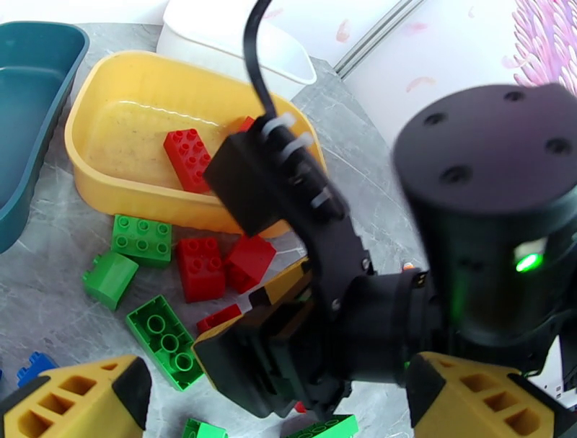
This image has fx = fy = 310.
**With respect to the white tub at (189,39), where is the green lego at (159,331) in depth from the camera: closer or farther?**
closer

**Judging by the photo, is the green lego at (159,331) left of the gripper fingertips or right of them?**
left

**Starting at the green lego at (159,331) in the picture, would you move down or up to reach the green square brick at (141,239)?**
up

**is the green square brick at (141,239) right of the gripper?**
No.

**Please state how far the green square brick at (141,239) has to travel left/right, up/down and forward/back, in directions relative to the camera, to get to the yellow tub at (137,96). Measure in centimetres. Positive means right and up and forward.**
(-4.9, 14.7, 6.6)

